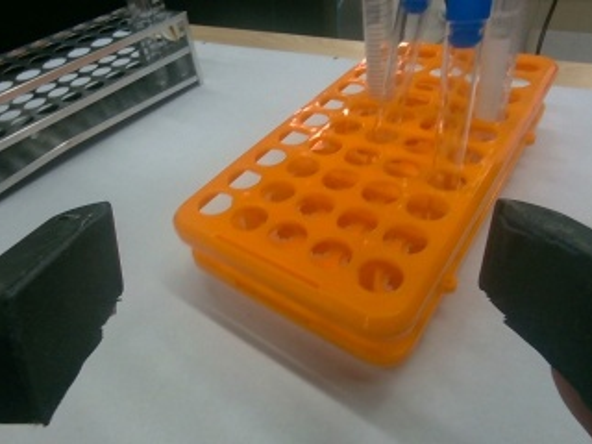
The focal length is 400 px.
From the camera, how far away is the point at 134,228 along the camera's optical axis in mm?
268

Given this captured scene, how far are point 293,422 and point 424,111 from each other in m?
0.184

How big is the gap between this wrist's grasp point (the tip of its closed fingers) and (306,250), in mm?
58

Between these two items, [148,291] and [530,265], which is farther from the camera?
[148,291]

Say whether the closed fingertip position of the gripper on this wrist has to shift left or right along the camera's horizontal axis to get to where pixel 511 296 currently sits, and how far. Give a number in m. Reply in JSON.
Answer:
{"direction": "right", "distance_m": 0.043}

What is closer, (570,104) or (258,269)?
(258,269)

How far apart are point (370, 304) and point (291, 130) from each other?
0.426 ft

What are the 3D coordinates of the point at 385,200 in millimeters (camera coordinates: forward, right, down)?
(196, 43, -10)

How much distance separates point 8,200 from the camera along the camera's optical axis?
12.13 inches

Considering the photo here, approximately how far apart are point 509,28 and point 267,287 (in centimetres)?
17.0

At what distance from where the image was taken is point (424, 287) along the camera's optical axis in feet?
0.503

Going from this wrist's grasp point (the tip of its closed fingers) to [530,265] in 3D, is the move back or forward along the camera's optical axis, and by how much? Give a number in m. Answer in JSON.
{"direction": "back", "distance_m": 0.031}

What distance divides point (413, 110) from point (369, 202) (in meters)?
0.089

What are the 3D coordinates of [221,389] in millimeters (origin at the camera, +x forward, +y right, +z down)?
(180, -34, 76)

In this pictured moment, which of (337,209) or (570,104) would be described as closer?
(337,209)

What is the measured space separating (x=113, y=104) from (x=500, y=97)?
314 millimetres

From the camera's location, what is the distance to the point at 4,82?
0.297 m

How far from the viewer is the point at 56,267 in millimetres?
69

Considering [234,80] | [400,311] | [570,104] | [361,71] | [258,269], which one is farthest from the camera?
[234,80]

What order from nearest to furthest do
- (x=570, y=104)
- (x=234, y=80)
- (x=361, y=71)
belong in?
(x=361, y=71)
(x=570, y=104)
(x=234, y=80)

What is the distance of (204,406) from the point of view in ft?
0.573

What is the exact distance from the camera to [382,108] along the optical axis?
0.250 meters

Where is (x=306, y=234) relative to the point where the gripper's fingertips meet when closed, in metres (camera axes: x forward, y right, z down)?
(0.068, 0.002, -0.001)

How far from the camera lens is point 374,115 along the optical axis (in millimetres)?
246

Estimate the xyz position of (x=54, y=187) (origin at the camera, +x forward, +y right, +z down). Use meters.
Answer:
(0.314, -0.196, -0.028)

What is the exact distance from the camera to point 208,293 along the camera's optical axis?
0.221 m

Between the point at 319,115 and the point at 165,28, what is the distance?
0.218 m
